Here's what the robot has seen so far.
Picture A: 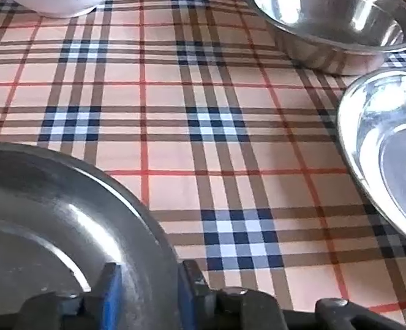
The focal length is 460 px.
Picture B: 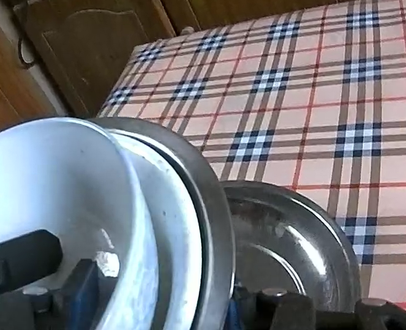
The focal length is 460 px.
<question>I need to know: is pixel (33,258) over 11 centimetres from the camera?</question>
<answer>Yes</answer>
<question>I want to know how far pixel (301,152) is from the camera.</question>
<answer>39.6 centimetres</answer>
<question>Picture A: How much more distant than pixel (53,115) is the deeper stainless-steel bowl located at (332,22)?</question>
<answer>12.3 centimetres</answer>
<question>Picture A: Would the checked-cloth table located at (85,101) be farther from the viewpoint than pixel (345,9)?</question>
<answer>No</answer>
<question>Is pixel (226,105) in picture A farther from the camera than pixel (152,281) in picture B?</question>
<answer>Yes</answer>
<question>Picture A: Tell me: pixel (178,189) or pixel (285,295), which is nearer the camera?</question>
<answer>Pixel (285,295)</answer>
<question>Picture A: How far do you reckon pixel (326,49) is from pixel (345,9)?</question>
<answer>11.4 centimetres</answer>
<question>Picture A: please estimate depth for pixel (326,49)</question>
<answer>34.6 centimetres</answer>
